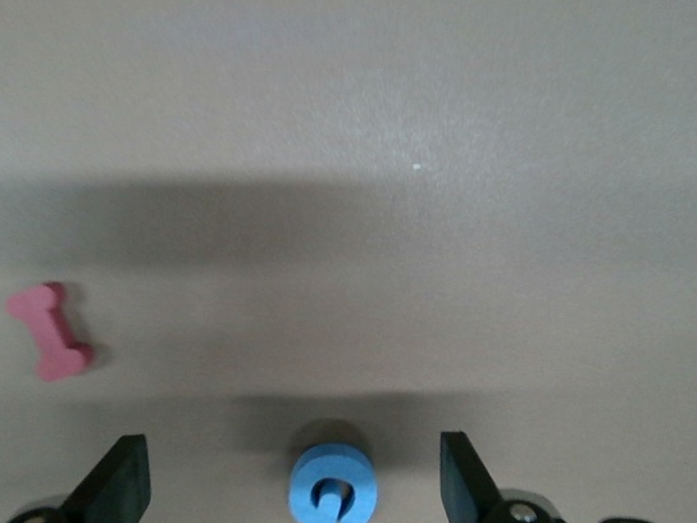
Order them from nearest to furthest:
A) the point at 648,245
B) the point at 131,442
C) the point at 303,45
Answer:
the point at 131,442
the point at 303,45
the point at 648,245

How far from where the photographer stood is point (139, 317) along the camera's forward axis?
0.17 metres

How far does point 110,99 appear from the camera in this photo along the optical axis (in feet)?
0.52

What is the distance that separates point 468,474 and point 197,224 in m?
0.11

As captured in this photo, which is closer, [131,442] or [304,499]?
[131,442]

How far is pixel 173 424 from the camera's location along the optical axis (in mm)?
180

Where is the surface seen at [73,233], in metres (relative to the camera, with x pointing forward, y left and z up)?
(0.165, 0.094, 0.009)

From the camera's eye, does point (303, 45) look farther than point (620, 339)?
No

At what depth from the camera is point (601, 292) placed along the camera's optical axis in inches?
7.18

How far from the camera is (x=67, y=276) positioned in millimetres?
167

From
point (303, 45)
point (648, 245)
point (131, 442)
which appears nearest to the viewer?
point (131, 442)

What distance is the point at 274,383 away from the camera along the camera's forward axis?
0.18 m

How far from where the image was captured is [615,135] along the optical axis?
17.3 cm

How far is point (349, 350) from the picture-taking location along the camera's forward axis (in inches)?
7.07

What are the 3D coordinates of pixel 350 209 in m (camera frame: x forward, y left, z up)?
(0.171, 0.000, 0.018)

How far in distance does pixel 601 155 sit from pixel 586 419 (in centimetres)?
9.8

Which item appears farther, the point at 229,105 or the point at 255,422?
the point at 255,422

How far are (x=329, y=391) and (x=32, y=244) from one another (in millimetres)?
116

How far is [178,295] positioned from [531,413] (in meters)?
0.14

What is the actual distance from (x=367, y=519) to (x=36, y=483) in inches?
4.87

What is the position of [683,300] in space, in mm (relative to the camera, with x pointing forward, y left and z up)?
(185, -123, -14)

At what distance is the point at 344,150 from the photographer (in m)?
0.17

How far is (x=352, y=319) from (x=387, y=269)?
22 millimetres
